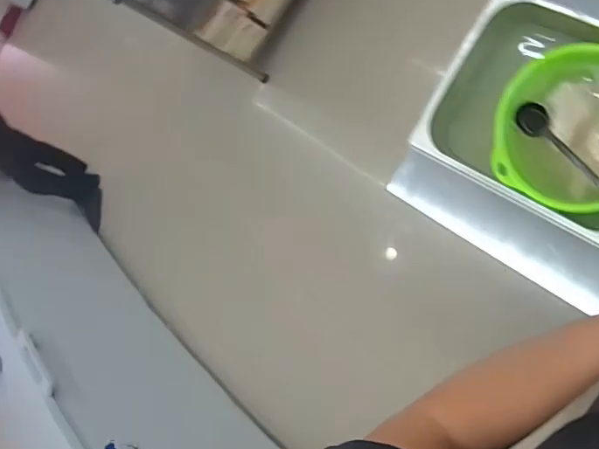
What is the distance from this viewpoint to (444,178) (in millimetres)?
829

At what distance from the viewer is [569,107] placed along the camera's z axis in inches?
25.00

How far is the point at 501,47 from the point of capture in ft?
2.288

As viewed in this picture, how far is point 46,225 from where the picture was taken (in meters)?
2.762
